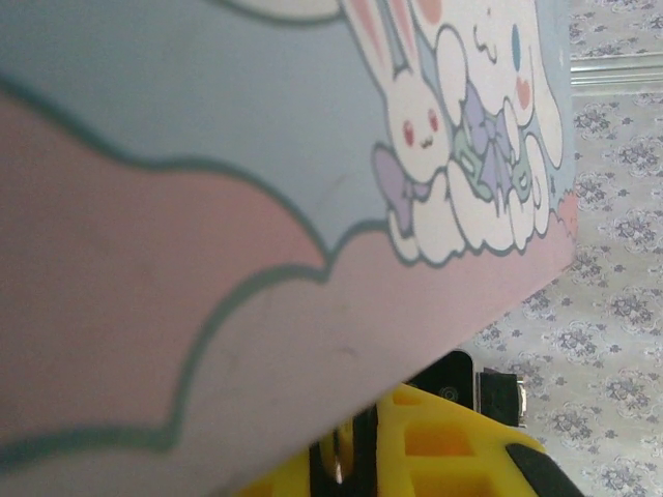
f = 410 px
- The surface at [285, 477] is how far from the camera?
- around 5.7 cm
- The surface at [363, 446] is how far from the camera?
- around 7.0 cm
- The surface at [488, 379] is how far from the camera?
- around 17.5 cm
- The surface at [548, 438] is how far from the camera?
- around 53.9 cm
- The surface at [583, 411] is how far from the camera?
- around 53.4 cm
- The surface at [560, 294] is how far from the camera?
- around 57.6 cm
